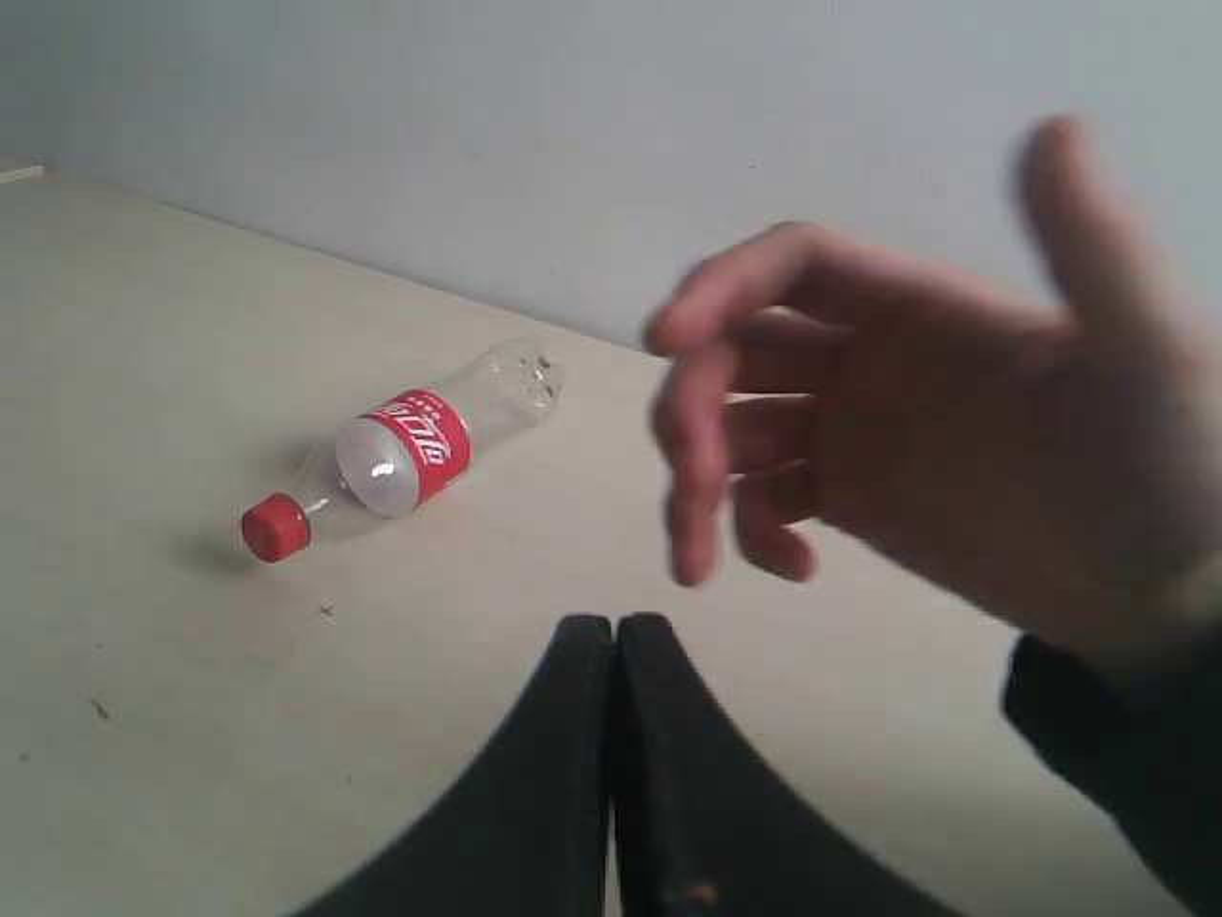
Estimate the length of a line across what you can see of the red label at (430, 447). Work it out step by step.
Actual span ≈ 5.9 cm
Endpoints: (399, 395), (452, 482)
Span in the image = sqrt((452 - 399)^2 + (482 - 395)^2) = 102 px
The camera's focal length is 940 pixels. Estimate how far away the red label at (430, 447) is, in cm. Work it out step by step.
Depth = focal length * actual span / span in the image = 940 * 5.9 / 102 = 54.4 cm
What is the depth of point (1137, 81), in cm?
53.8
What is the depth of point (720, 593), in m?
0.523
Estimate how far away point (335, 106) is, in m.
0.789
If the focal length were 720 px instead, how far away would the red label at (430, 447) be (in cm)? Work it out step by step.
Depth = focal length * actual span / span in the image = 720 * 5.9 / 102 = 41.6 cm
